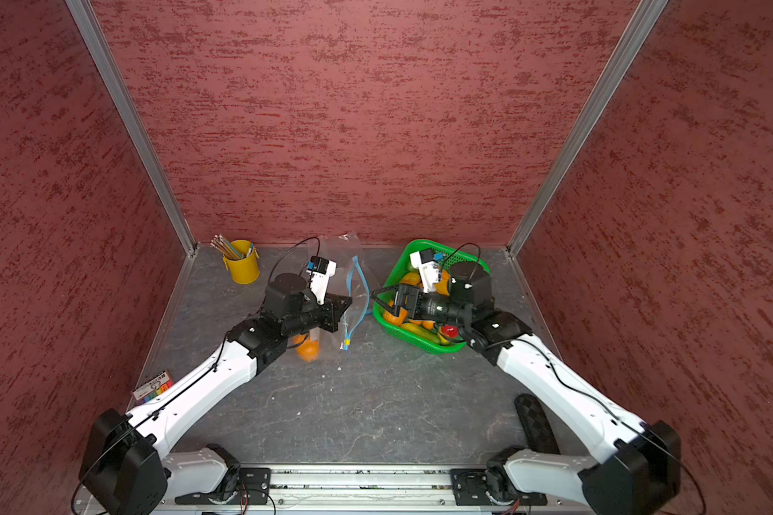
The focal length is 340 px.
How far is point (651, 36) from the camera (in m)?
0.726
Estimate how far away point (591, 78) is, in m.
0.835
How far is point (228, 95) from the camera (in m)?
0.854
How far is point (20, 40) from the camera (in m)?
0.598
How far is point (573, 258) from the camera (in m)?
0.963
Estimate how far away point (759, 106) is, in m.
0.546
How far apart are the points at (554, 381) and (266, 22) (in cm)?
87.5
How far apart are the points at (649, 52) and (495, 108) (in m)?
0.308
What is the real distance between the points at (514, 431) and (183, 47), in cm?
120.7
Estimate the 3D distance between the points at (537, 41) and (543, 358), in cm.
71.8
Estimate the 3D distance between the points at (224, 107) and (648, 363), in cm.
115.9
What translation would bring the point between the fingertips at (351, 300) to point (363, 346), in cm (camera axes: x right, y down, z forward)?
4.5, 14.8, 22.0
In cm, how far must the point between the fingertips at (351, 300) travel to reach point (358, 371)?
27.2
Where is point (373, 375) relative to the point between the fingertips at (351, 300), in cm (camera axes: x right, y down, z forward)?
6.7, 21.6, 16.8
